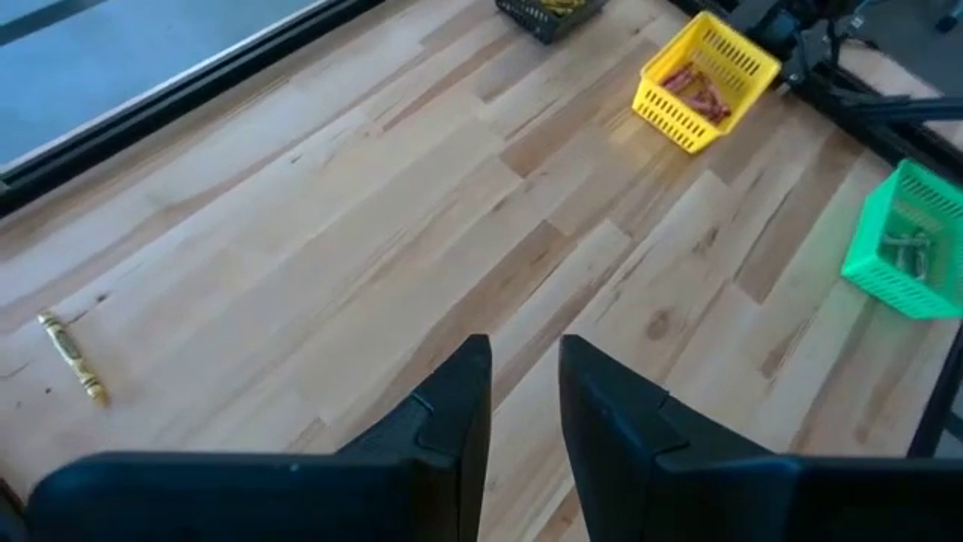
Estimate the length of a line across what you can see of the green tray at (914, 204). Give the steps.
Actual span ≈ 16.7 cm
Edge pixels: (902, 161), (902, 312)
Span in pixels = 312 - 161 = 151 px
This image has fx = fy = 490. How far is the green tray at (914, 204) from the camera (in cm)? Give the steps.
Distance from the camera = focal length × actual span / span in pixels = 490 × 16.7 / 151 = 54.2 cm
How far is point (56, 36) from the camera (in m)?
1.46
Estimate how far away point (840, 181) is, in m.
0.58
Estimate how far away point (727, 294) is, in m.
0.49
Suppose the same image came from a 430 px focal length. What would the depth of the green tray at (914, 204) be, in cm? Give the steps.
Distance from the camera = focal length × actual span / span in pixels = 430 × 16.7 / 151 = 47.6 cm
